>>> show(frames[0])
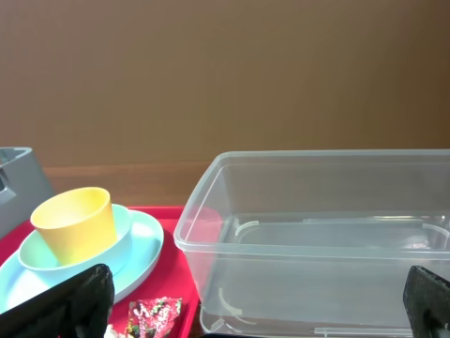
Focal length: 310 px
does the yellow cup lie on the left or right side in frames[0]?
Left
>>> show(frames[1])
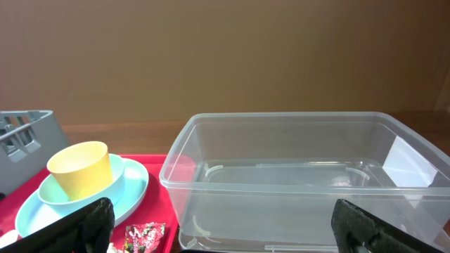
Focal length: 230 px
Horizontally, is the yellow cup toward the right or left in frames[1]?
Left
